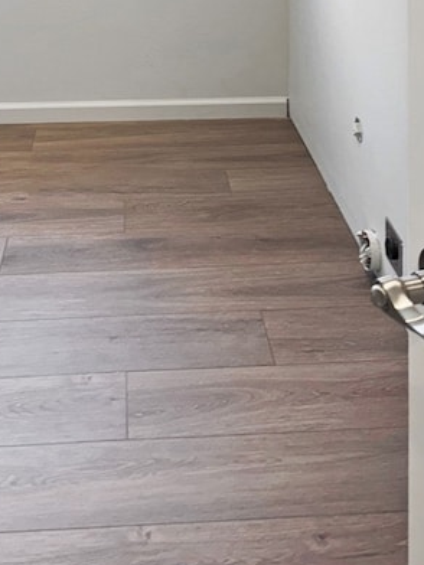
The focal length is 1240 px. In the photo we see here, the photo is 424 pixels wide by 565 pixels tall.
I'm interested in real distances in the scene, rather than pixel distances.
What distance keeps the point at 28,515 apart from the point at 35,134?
2948 millimetres

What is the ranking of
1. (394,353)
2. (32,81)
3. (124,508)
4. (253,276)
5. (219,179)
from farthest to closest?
(32,81), (219,179), (253,276), (394,353), (124,508)

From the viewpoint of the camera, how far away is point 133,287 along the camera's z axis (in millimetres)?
3291

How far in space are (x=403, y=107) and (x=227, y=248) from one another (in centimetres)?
78

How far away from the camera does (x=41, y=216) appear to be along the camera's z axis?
12.8 ft

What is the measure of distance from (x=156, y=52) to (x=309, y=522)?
10.8 ft

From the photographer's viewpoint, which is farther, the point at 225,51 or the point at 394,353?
the point at 225,51

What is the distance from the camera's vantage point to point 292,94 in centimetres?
509

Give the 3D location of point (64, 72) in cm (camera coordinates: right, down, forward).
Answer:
(-62, -88, 512)

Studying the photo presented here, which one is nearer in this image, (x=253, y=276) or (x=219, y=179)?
(x=253, y=276)

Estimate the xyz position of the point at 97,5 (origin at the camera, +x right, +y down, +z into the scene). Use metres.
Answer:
(-0.47, -1.15, 5.05)

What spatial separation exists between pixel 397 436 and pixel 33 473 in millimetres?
703

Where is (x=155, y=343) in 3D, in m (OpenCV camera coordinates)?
(-0.13, 0.14, 2.92)

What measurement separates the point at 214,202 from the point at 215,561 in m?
2.11

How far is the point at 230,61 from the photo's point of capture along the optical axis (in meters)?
5.16

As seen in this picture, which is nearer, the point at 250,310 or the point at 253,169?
the point at 250,310

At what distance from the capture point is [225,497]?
224 centimetres

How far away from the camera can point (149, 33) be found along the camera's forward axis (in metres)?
5.10

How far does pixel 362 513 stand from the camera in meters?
2.18

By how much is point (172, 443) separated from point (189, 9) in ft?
9.87

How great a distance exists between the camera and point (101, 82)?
5145mm

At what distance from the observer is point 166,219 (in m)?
3.87

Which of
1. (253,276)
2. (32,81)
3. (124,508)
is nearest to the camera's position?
(124,508)
